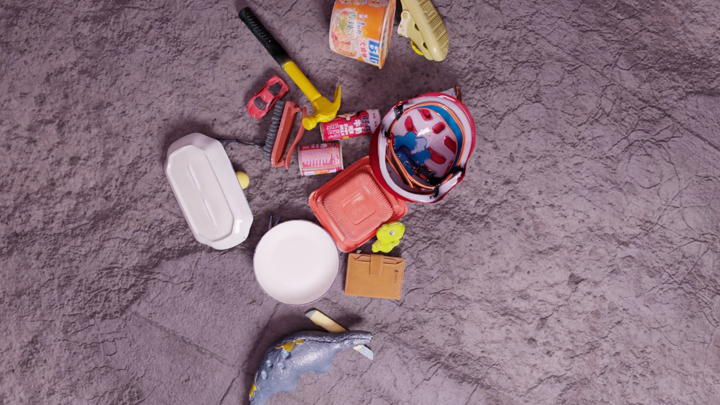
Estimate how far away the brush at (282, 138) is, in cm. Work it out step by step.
Edges: (293, 102), (276, 167)
Physical size across the view ≈ 14.7 cm
Size in the image = √((293 − 276)² + (167 − 102)²) = 67 px
Focal length ≈ 520 px
Depth = focal length × physical size / size in the image = 520 × 14.7 / 67 = 114.1 cm
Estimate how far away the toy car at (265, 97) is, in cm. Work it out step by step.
Edges: (283, 80), (249, 114)
Physical size across the view ≈ 10.6 cm
Size in the image = √((283 − 249)² + (114 − 80)²) = 48 px
Depth = focal length × physical size / size in the image = 520 × 10.6 / 48 = 114.8 cm
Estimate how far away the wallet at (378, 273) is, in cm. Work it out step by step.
Edges: (346, 272), (403, 278)
Physical size across the view ≈ 13.0 cm
Size in the image = √((403 − 346)² + (278 − 272)²) = 57 px
Depth = focal length × physical size / size in the image = 520 × 13.0 / 57 = 118.6 cm
